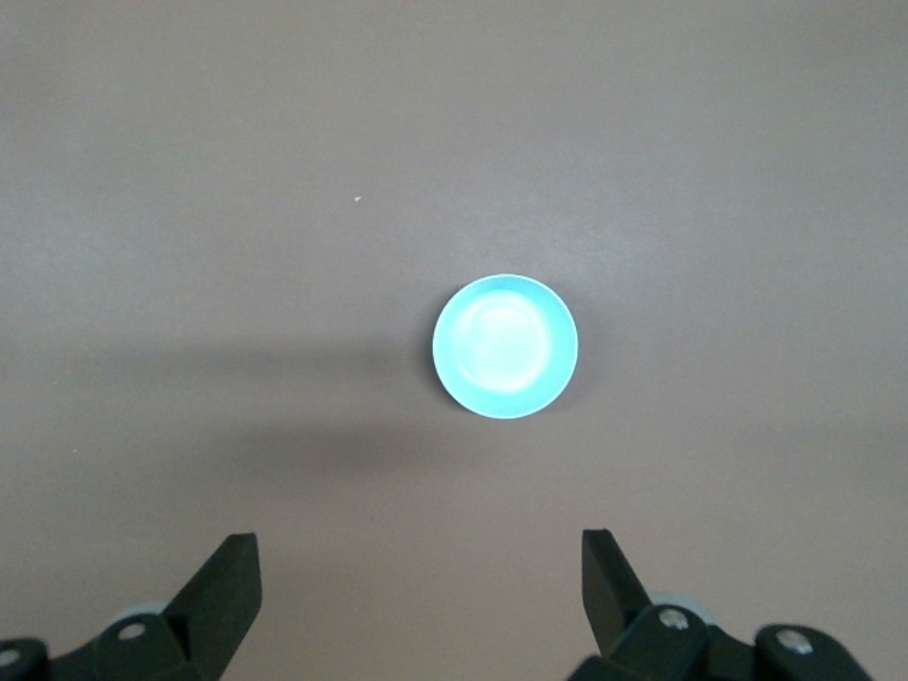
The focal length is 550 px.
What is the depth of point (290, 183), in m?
0.476
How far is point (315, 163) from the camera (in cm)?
47.5
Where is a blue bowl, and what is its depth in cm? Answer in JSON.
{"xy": [505, 332], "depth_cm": 48.5}
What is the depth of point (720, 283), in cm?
49.0
